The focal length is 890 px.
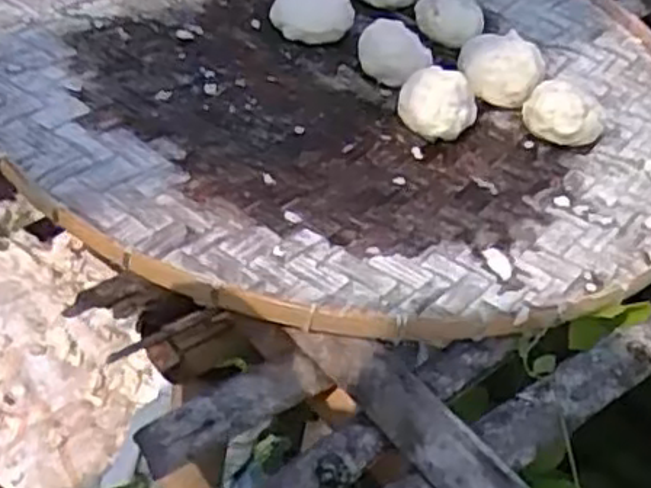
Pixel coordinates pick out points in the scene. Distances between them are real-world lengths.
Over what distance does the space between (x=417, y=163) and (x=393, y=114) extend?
0.235ft

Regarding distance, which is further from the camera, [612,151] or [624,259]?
[612,151]

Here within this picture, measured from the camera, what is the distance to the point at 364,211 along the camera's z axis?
0.74m

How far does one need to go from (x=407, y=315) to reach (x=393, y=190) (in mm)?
168

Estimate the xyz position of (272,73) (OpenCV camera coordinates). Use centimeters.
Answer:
(-5.2, -17.1, 88.7)

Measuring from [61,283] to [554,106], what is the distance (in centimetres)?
116.9

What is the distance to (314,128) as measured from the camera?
0.82m

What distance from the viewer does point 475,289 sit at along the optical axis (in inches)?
26.88

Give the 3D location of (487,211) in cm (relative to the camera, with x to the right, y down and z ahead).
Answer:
(14.1, -2.9, 77.1)

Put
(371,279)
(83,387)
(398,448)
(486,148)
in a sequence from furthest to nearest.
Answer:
(83,387) → (486,148) → (371,279) → (398,448)

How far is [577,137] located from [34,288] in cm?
121.2

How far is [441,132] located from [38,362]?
3.564 feet

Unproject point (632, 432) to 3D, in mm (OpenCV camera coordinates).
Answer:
(437, 267, 1259)

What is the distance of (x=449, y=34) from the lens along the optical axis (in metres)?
0.96

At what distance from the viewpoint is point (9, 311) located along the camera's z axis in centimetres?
171.0

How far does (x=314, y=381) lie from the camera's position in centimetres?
63.0

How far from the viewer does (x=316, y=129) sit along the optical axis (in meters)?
0.82

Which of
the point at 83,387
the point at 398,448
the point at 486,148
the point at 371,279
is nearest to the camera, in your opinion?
the point at 398,448

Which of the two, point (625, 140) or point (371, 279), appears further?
point (625, 140)

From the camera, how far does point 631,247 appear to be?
0.75 metres

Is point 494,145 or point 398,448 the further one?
point 494,145

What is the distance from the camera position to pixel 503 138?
2.816 ft

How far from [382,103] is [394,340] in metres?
0.31
